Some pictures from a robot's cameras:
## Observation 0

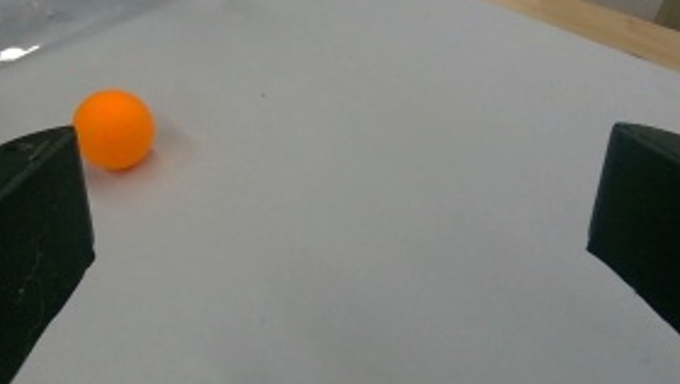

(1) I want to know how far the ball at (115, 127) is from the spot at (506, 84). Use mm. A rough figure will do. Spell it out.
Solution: two hundred thirty-three millimetres
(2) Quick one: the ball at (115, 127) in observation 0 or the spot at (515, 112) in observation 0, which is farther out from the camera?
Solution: the spot at (515, 112) in observation 0
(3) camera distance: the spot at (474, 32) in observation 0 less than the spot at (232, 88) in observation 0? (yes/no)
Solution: no
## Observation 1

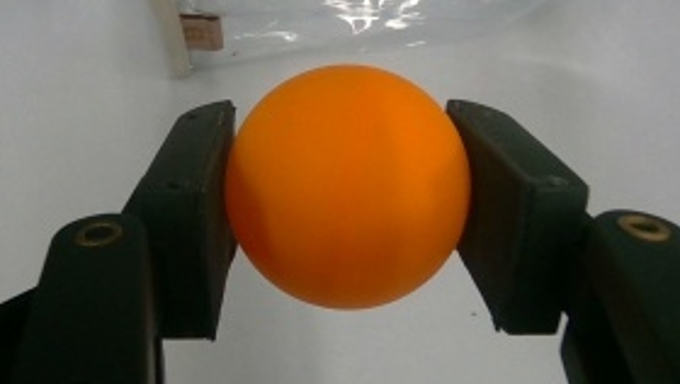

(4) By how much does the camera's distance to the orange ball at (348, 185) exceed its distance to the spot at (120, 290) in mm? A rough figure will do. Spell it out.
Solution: twenty-two millimetres
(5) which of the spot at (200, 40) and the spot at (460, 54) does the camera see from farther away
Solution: the spot at (460, 54)
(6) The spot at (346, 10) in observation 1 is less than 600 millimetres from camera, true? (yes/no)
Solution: yes
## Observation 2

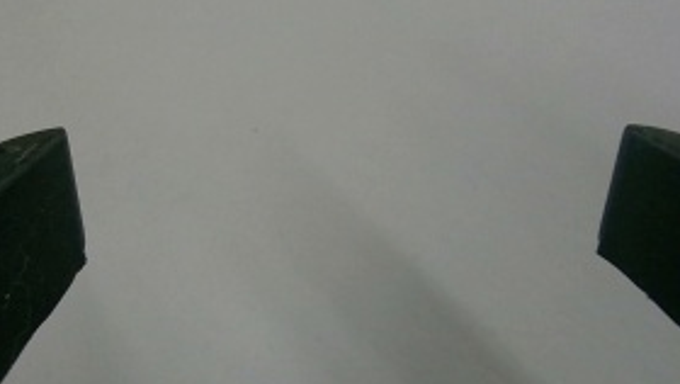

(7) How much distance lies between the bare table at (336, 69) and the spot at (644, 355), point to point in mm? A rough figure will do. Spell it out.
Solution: one hundred thirty-two millimetres
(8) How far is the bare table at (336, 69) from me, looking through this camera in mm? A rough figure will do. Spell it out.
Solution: one hundred ninety-nine millimetres
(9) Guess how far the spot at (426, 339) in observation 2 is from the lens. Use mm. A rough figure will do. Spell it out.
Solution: one hundred fifty-one millimetres
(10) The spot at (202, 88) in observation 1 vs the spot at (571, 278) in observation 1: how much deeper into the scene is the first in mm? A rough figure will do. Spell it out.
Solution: one hundred ninety-one millimetres
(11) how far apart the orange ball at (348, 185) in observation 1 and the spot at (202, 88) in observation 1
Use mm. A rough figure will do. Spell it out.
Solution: two hundred ten millimetres
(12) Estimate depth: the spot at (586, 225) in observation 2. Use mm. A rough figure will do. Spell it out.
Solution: one hundred sixty-four millimetres
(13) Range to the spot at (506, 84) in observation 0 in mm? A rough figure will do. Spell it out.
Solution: three hundred thirty-five millimetres
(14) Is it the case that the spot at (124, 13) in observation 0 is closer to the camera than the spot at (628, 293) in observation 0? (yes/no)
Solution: no
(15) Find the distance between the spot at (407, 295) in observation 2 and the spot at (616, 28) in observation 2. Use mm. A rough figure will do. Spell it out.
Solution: one hundred thirty-one millimetres
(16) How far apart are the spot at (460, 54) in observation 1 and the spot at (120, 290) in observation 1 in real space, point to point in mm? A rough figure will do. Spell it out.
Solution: two hundred fifty millimetres
